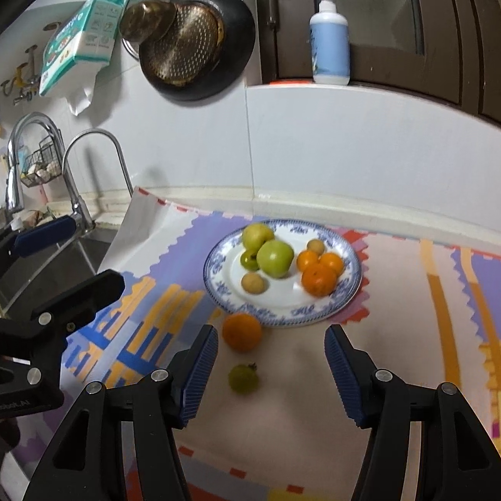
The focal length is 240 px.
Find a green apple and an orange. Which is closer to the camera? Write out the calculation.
Green apple: pixel (275, 256), depth ≈ 29.4 cm
Orange: pixel (241, 331), depth ≈ 22.0 cm
Depths: 22.0 < 29.4
Closer: orange
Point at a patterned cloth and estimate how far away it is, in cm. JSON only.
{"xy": [436, 313], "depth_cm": 25.2}
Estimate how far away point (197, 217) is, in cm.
45.6
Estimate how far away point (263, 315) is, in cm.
26.0
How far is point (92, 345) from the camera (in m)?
0.234
